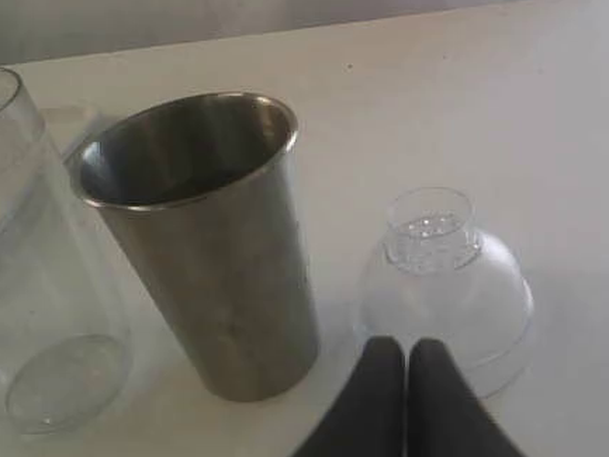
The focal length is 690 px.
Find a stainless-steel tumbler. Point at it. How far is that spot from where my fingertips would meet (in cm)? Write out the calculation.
Where the fingertips would meet: pixel (405, 418), depth ≈ 12.0 cm
Stainless-steel tumbler: pixel (215, 241), depth ≈ 26.3 cm
Forward = object depth - fingertip depth = 26.3 - 12.0 = 14.3 cm
Right of the fingertips ≈ -7.0 cm
Down from the fingertips ≈ -2.7 cm
Straight-line distance = √(forward² + right² + down²) = √(14.3² + (-7.0)² + (-2.7)²) = 16.1 cm
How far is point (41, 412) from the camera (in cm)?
32.8
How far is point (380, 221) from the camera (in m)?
0.44
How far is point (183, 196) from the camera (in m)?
0.32
